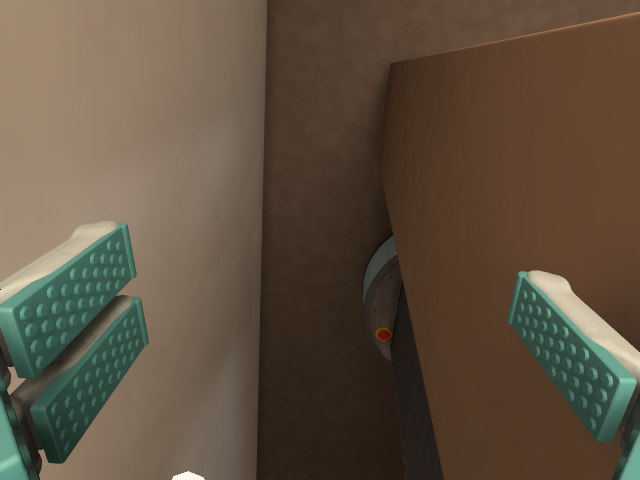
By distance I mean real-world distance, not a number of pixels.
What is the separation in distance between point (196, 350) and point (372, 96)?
0.829 m

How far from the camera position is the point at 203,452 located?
951 millimetres

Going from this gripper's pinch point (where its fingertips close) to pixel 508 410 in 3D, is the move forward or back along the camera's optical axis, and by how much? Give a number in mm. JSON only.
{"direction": "forward", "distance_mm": 56}

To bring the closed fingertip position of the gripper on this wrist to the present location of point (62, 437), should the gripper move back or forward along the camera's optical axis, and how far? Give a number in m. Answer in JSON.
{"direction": "back", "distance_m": 0.035}

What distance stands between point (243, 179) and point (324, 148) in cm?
31.0

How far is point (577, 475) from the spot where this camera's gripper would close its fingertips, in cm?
10.2

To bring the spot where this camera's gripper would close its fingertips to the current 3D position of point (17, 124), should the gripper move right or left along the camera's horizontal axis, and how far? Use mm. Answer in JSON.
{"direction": "left", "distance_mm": 243}

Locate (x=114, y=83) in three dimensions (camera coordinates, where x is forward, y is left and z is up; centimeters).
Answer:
(45.2, 22.6, 17.2)

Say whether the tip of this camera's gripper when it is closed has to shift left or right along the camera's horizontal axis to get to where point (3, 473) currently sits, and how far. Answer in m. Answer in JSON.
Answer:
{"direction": "left", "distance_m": 0.040}

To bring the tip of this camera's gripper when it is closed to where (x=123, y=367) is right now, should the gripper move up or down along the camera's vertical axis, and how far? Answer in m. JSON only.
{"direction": "down", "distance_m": 0.022}

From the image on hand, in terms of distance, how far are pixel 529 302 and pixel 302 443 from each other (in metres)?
1.818

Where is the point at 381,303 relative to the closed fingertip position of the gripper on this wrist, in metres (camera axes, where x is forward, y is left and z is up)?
(1.027, -0.172, -0.163)

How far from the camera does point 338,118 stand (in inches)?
47.66

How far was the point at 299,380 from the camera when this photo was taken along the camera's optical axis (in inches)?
62.99

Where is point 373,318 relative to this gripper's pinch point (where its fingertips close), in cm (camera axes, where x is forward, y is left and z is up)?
(104.8, -15.3, -20.9)

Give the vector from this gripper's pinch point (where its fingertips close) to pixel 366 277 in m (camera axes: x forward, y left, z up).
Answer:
(1.120, -0.141, -0.098)

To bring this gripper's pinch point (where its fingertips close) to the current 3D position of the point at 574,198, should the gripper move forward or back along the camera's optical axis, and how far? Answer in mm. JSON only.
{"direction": "forward", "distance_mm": 20}

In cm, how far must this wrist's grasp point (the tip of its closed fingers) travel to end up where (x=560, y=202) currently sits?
10.2

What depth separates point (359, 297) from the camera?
1.435m

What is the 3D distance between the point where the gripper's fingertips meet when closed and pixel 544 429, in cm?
10.3
